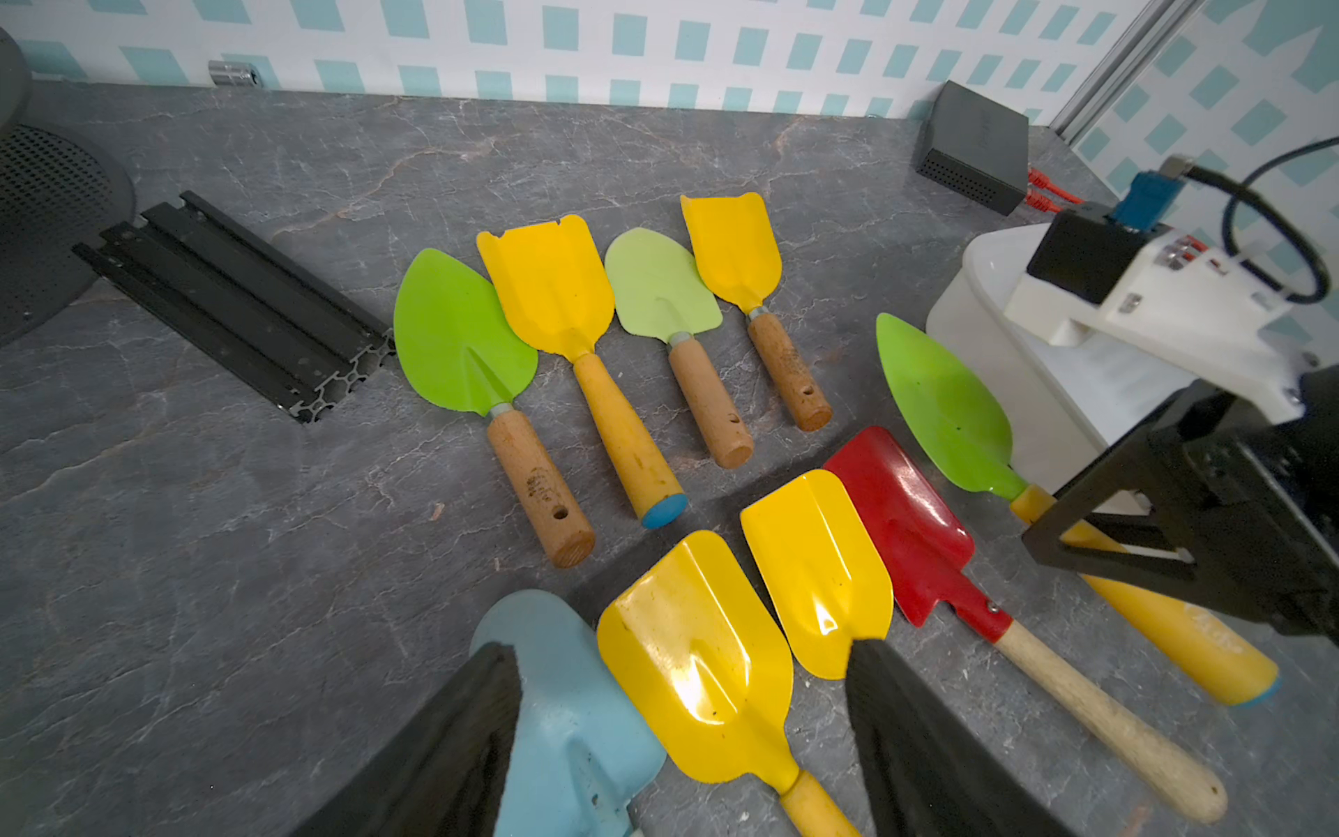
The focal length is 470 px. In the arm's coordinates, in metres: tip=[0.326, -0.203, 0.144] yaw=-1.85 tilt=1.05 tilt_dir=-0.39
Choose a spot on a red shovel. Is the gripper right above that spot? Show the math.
Red shovel: at (906, 506)
Where the gripper would land: (621, 700)
Error right in the image: about 0.163 m
Error up in the image: about 0.093 m
Image right, in the arm's axes = (cos(yaw), sin(yaw)) = (cos(-1.85), sin(-1.85)) = (-0.276, -0.961)
Image up, in the arm's axes = (-sin(yaw), cos(yaw)) = (0.961, -0.276)
Move = error right * image right + error up * image up = 0.163 * (-0.276, -0.961) + 0.093 * (0.961, -0.276) = (0.044, -0.182) m
Goal = tip + move = (0.326, -0.203) + (0.044, -0.182) = (0.370, -0.385) m
Distance to move = sqrt(0.044^2 + (-0.182)^2) = 0.187 m
Lined up (within 0.02 m)? 0.187 >= 0.02, so no
